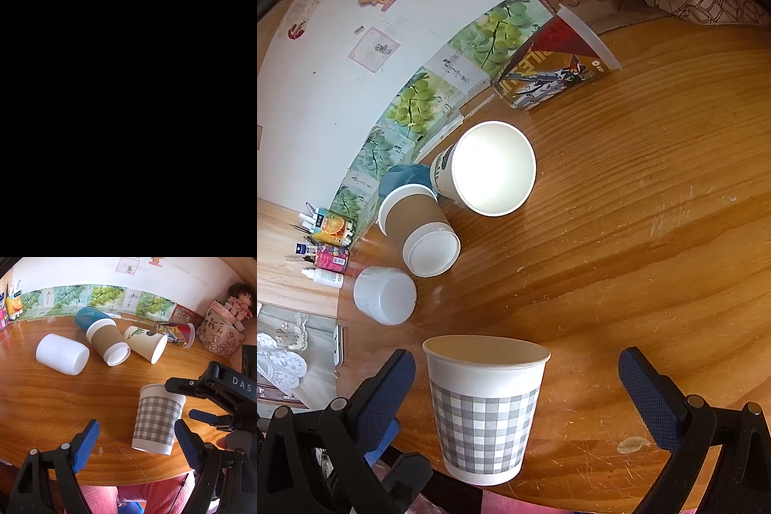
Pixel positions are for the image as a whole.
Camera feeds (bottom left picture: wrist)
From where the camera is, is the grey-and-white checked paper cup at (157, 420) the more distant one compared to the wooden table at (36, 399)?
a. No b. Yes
a
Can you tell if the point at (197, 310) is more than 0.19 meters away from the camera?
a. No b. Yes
b
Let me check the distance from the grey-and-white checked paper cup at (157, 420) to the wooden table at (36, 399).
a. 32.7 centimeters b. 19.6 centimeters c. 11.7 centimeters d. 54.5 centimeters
b
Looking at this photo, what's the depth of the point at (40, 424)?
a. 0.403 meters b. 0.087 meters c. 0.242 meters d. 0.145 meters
d
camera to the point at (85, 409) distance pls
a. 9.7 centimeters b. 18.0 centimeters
b
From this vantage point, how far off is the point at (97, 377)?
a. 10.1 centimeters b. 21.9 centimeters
b
